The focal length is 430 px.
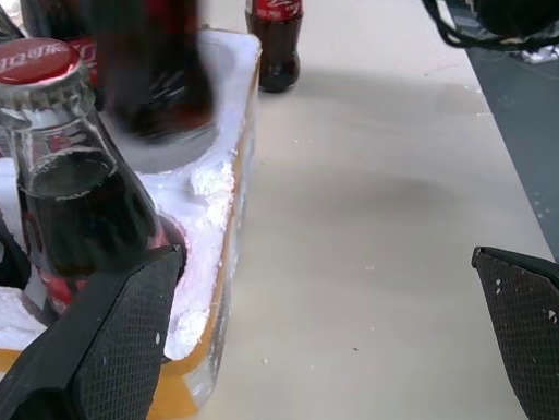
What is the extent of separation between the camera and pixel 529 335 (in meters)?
0.078

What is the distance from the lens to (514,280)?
83mm

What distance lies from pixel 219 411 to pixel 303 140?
0.228 meters

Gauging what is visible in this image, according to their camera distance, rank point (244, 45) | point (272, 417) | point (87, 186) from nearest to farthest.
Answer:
point (87, 186)
point (272, 417)
point (244, 45)

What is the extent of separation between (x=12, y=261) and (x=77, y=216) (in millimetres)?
70

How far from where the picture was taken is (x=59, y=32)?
9.89 inches

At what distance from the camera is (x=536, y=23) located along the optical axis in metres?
0.281

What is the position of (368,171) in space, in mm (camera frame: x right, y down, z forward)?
(72, -30, 344)

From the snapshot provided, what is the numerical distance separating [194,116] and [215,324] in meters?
0.106

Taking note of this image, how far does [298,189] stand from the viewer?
1.069ft

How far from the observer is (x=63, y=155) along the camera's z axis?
0.128 metres

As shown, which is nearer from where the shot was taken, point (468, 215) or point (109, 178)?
point (109, 178)

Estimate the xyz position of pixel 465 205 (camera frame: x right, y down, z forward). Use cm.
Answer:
(14.2, -0.3, 32.4)

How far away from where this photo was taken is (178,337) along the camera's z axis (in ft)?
0.485

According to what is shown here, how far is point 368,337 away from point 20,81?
0.209 m

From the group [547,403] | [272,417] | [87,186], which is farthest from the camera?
[272,417]

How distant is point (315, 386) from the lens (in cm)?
22.6

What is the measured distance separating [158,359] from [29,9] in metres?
0.241

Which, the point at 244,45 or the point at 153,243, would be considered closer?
the point at 153,243

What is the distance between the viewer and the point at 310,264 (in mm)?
280

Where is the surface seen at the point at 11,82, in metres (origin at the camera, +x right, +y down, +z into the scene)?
(-0.069, -0.033, 0.112)

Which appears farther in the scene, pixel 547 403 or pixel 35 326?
pixel 35 326

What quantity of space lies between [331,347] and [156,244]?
0.128m
